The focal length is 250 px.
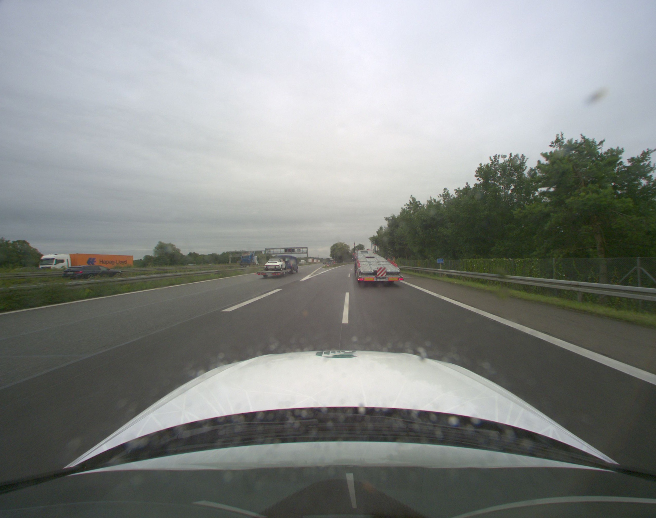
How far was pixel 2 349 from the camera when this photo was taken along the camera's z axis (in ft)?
14.6

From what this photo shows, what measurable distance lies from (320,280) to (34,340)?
16.1 metres

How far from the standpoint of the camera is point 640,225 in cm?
1088

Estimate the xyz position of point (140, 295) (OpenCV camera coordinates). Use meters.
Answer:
(-9.11, 1.78, 11.63)

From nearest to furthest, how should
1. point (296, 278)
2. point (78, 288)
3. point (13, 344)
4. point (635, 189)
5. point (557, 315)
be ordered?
1. point (13, 344)
2. point (557, 315)
3. point (78, 288)
4. point (635, 189)
5. point (296, 278)

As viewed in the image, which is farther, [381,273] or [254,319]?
[381,273]

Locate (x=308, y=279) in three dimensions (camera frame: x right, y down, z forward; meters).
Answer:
(-2.02, 1.84, 20.97)

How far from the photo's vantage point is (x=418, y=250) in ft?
117

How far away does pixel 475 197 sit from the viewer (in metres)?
22.8

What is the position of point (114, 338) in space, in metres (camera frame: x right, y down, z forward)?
(-4.49, 1.64, 5.06)

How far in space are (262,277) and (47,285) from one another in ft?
46.8

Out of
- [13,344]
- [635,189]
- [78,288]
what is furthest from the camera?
[635,189]

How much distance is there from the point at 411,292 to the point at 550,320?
5943 millimetres

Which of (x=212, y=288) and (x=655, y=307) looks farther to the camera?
(x=212, y=288)

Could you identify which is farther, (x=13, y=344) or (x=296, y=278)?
(x=296, y=278)

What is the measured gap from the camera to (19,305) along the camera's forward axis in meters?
8.25

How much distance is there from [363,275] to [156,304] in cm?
1017

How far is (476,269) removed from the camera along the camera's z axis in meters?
17.5

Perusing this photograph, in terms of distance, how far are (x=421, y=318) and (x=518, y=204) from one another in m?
16.3

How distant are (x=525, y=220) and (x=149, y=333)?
1850cm

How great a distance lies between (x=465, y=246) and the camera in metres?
23.1

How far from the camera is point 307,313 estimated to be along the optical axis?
7.22 meters

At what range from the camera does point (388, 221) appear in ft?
188
